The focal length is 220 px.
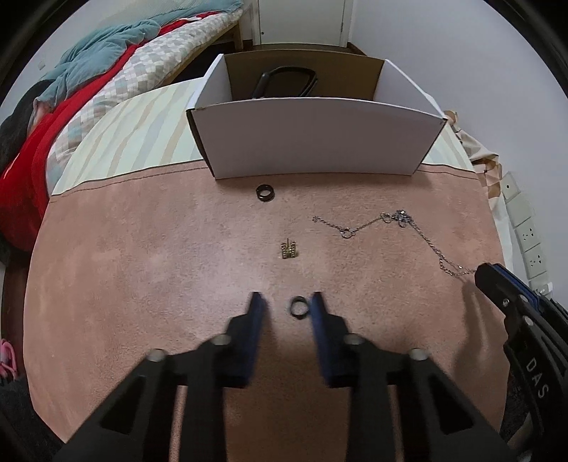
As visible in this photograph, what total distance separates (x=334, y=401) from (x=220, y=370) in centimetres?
8.4

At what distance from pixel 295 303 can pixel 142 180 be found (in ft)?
0.597

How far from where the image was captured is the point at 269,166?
0.162 m

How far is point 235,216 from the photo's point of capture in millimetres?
156

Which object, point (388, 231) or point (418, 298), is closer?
point (418, 298)

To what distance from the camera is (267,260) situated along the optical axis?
0.143 m

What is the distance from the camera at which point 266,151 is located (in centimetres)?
14.7

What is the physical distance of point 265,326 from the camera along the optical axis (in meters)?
0.126

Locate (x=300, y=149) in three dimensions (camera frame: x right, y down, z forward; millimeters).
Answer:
(10, -66, 147)

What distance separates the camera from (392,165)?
0.163 metres

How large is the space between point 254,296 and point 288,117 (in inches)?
4.32

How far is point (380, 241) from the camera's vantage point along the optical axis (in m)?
0.149

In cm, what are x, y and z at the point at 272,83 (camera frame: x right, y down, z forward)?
(-1.4, -16.8, 18.9)

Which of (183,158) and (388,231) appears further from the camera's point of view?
(183,158)

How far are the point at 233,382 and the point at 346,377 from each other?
0.041m

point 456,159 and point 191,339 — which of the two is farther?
point 456,159

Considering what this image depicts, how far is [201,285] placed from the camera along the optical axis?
135 mm

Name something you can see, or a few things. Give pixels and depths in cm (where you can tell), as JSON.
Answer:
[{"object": "dark ring", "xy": [298, 306]}, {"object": "pink cloth", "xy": [141, 284], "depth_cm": 13.4}, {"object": "open white cardboard box", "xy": [316, 138], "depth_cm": 13.8}]
